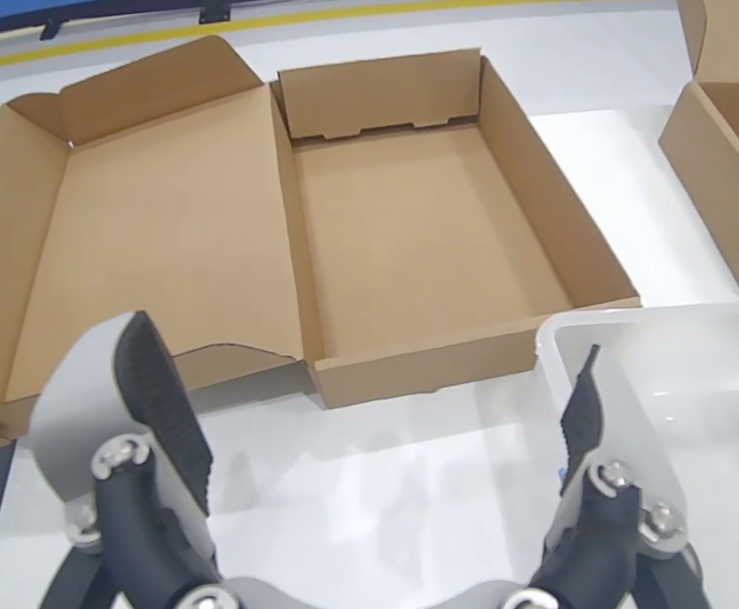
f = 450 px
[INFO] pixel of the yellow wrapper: not visible
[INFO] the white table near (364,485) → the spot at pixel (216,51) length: 375 millimeters
